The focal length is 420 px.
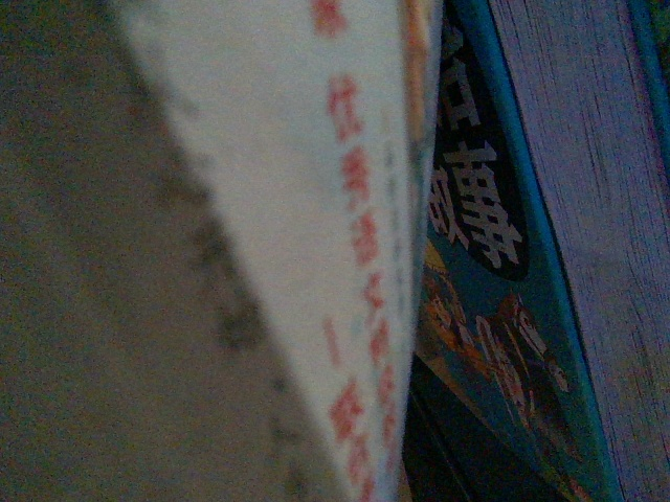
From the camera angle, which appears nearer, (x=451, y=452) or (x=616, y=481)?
(x=451, y=452)

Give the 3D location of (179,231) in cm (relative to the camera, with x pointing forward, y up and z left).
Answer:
(5.0, 0.3, 1.9)

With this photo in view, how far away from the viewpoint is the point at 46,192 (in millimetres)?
47

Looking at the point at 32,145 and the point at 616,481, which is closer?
the point at 32,145

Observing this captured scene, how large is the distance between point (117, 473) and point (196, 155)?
0.132ft

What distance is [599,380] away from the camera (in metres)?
0.106

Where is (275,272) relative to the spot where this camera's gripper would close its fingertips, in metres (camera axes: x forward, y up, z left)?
(-0.046, 0.019, 0.017)

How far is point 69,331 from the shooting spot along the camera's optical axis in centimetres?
4.9

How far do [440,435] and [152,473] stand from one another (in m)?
0.047

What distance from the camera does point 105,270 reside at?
49 millimetres

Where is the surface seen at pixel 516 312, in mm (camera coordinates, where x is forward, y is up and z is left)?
(127, -17, -55)

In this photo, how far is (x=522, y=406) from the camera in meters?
0.151

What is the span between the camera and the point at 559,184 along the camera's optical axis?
9.2 cm

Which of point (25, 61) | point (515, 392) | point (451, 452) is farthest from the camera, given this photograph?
point (515, 392)

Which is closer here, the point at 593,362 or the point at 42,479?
the point at 42,479

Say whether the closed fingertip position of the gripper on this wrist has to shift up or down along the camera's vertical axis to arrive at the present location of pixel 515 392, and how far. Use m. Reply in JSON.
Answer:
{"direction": "down", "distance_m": 0.029}

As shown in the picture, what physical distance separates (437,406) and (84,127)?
0.226 ft

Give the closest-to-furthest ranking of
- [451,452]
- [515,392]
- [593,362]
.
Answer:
[451,452]
[593,362]
[515,392]

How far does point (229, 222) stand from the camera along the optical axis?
0.052 m

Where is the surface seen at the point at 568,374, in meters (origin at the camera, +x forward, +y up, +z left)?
(0.112, -0.032, -0.063)

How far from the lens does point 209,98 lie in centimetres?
4.9

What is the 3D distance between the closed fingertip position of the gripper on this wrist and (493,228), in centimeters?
5.0

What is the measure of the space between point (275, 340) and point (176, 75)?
3.5 centimetres

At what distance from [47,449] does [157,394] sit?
0.044 ft

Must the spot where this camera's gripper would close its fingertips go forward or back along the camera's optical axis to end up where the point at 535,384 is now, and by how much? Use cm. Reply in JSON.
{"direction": "forward", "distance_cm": 3.2}

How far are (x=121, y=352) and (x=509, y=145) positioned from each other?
86 mm

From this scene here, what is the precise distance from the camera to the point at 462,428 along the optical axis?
68mm
